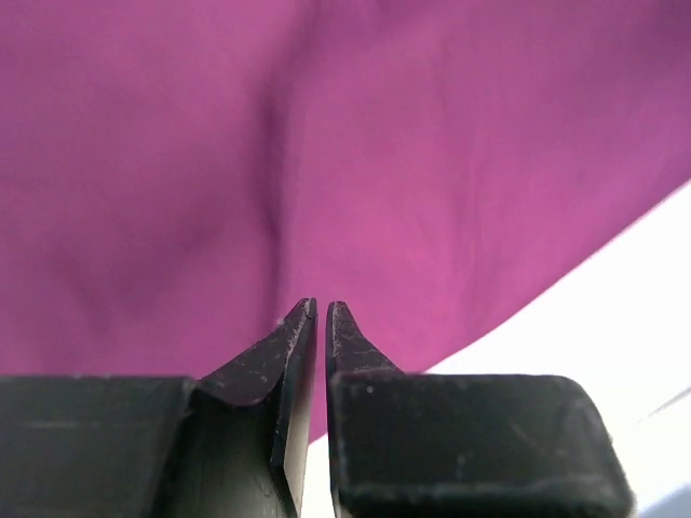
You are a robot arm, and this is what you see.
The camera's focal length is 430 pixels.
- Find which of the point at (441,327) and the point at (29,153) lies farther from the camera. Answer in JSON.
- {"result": "point at (441,327)"}
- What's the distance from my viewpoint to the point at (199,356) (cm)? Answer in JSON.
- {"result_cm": 25.7}
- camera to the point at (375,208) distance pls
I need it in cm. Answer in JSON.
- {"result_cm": 24.6}
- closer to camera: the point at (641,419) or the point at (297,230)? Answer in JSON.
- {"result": "point at (297,230)"}
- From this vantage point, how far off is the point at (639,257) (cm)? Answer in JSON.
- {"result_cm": 29.4}
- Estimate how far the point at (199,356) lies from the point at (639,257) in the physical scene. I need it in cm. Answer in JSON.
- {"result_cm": 30.5}
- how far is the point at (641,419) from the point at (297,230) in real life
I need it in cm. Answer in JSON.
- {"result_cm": 35.1}
